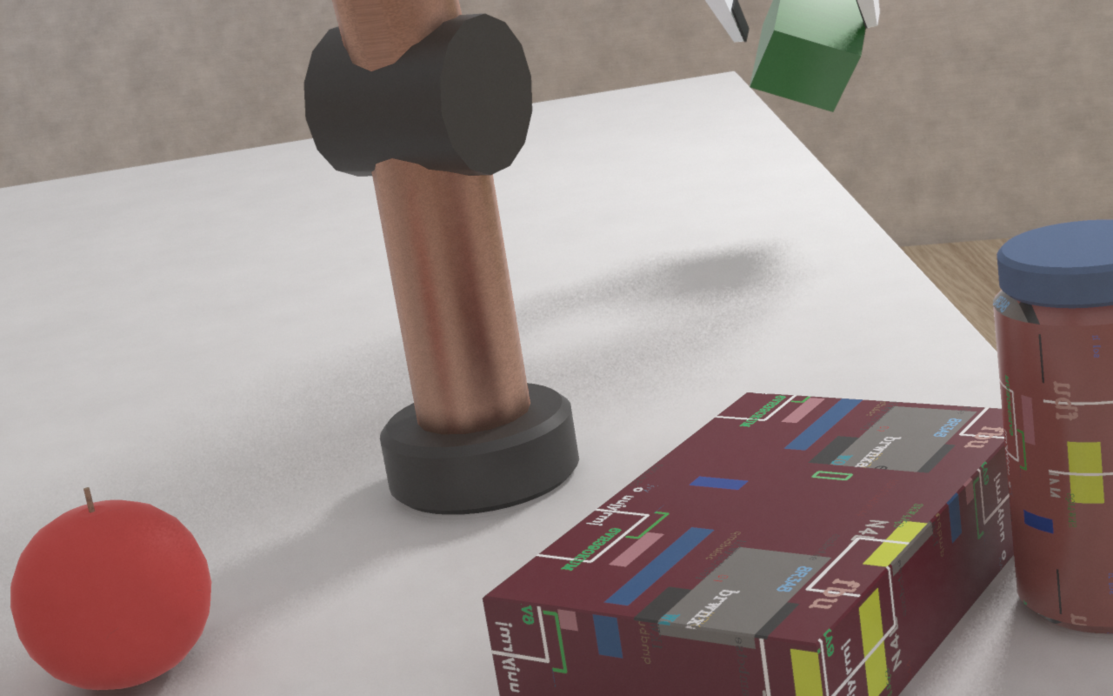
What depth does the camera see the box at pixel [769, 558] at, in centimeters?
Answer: 68 cm.
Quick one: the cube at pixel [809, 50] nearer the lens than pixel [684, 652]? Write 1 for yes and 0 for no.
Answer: 0
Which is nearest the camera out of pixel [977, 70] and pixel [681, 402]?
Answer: Pixel [681, 402].
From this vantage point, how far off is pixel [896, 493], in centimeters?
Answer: 72 cm.
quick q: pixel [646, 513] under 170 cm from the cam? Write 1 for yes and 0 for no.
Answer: 1
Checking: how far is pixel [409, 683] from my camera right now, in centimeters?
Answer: 74 cm.
